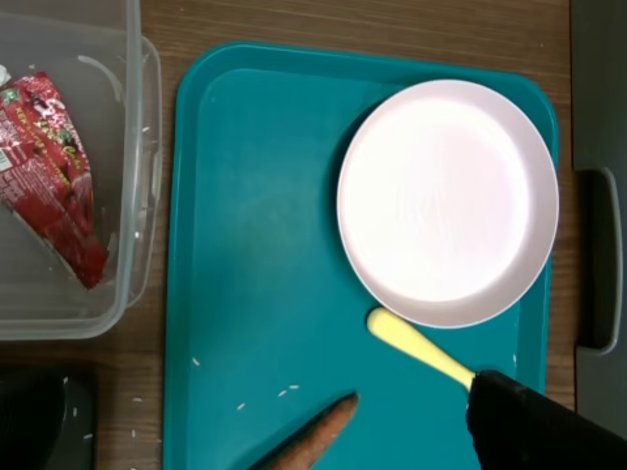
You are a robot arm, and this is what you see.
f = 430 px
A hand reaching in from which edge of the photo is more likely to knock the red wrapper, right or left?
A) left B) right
A)
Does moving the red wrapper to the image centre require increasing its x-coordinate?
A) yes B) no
A)
